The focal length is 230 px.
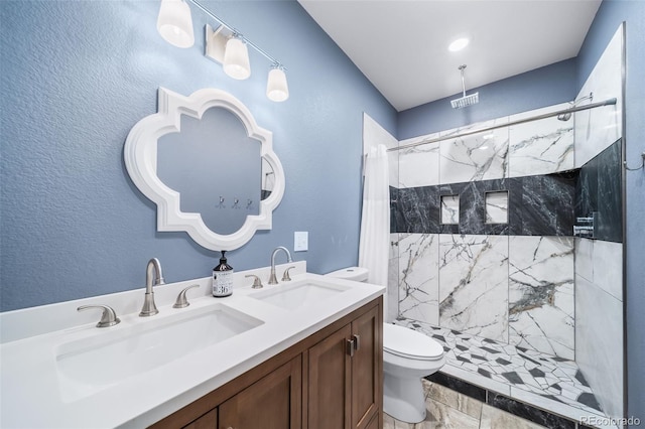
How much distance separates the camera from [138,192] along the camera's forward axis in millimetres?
891

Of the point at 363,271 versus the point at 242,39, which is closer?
the point at 242,39

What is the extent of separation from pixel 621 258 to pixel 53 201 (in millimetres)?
2493

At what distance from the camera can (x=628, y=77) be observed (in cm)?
122

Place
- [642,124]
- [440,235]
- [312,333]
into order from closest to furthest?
[312,333] < [642,124] < [440,235]

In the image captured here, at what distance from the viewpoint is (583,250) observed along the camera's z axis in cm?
182

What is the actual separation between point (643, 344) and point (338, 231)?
5.42 feet

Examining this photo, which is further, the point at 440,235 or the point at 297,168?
the point at 440,235

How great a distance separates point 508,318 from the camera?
7.37ft

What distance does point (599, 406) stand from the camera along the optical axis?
144 cm

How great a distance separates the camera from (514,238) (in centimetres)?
226

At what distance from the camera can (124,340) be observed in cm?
73

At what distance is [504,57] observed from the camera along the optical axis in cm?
208

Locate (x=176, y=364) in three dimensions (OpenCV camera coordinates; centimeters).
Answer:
(-34, 35, 54)

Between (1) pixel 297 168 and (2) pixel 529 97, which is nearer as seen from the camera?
(1) pixel 297 168

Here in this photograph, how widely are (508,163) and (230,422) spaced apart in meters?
2.87

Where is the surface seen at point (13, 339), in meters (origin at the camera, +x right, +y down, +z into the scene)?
(-0.86, 0.35, 0.65)

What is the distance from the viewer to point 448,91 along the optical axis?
258 cm

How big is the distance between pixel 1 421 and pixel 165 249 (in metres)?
0.63

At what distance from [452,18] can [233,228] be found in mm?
2097

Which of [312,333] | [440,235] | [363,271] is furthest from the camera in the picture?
[440,235]

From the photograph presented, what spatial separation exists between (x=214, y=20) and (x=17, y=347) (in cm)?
142

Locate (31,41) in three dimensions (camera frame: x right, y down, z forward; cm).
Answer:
(-88, -52, 70)
